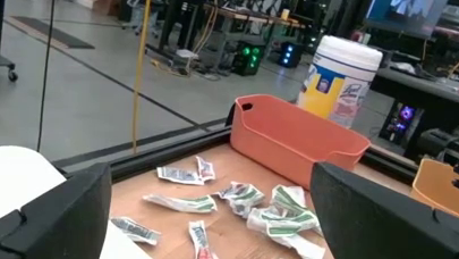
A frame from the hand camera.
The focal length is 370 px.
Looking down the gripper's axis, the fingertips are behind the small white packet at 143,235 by 18.5 cm.
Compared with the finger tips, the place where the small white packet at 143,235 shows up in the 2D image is lower.
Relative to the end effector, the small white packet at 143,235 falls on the left.
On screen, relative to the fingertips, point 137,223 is lower.
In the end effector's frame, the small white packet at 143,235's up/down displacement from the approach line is 17.1 cm down.
